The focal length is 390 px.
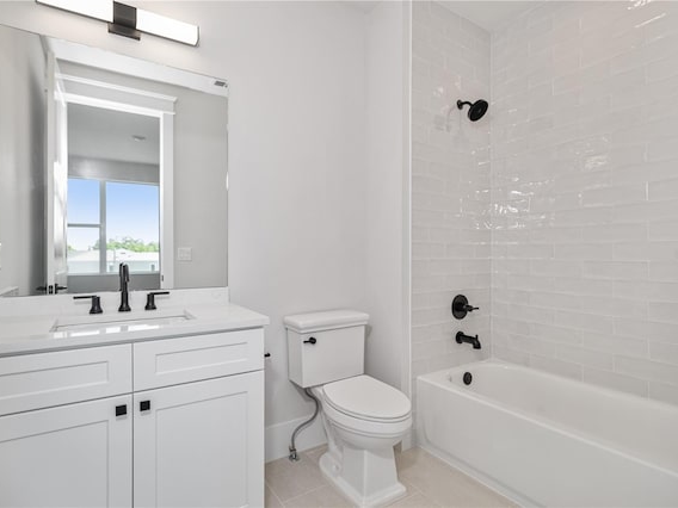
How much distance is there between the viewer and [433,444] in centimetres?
217

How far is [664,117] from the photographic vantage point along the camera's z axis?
6.12ft

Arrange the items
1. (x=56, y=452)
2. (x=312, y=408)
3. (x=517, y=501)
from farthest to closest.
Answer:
1. (x=312, y=408)
2. (x=517, y=501)
3. (x=56, y=452)

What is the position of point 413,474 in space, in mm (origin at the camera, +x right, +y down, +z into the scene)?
(383, 1133, 2003)

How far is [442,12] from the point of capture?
2397 mm

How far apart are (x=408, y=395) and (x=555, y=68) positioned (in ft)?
6.88

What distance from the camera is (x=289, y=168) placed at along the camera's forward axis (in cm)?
220

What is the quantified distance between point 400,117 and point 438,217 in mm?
633

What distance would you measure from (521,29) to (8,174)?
2879 mm

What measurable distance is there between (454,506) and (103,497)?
1416mm

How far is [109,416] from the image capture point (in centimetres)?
126

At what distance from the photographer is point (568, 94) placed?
2.23 meters

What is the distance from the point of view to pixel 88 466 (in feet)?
4.02

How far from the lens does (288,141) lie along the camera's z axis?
2.20 meters

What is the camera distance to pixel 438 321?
237cm

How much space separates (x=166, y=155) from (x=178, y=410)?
1.19m

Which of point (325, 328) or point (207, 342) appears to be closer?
point (207, 342)

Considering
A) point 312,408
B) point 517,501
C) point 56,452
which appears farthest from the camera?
point 312,408

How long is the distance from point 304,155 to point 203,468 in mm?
1627

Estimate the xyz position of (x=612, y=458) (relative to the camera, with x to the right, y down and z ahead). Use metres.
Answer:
(1.02, 0.76, 1.46)

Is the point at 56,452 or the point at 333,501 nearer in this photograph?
the point at 56,452

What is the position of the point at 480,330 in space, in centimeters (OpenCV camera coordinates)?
(94, 51, 259)
